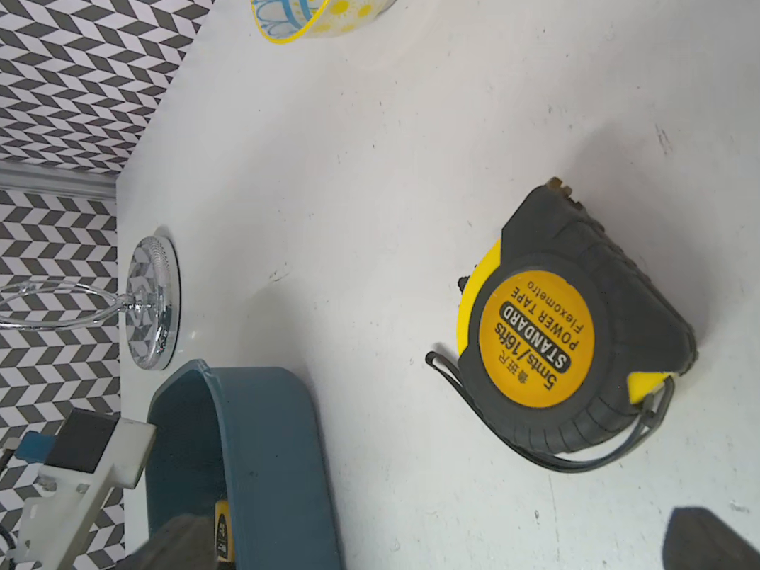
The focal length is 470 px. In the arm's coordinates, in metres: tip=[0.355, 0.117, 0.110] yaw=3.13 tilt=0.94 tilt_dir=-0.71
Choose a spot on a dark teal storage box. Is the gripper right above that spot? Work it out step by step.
Dark teal storage box: at (238, 437)
Where the gripper would land: (573, 452)
Error right in the image ≈ -0.174 m
Error up in the image ≈ -0.026 m (as if seen from straight overhead; perspective puts the point's pixel above the landing spot)
Image right, in the arm's axes = (cos(yaw), sin(yaw)) = (cos(3.13), sin(3.13)) = (-1.000, 0.012)
Image up, in the arm's axes = (-sin(yaw), cos(yaw)) = (-0.012, -1.000)
Move = error right · image right + error up · image up = -0.174 · (-1.000, 0.012) + (-0.026) · (-0.012, -1.000) = (0.174, 0.024) m
New position = tip + move = (0.355, 0.117) + (0.174, 0.024) = (0.529, 0.141) m
Length of the move = √(0.174² + 0.024²) = 0.176 m
Lined up (within 0.02 m)? 0.176 ≥ 0.02, so no
